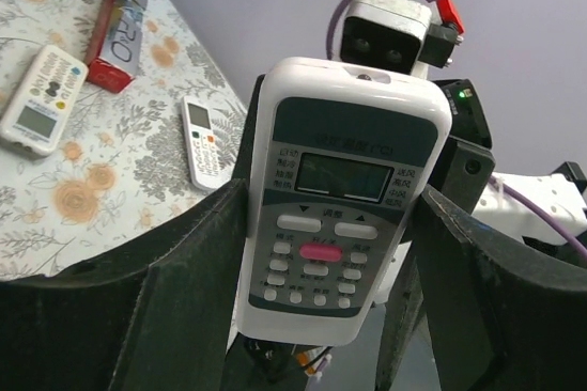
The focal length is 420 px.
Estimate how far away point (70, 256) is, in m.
0.383
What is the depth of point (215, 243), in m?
0.101
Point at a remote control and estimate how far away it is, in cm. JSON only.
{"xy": [350, 138], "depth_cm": 11.7}
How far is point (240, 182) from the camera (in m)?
0.136
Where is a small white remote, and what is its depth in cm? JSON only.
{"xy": [39, 109], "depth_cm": 39.9}
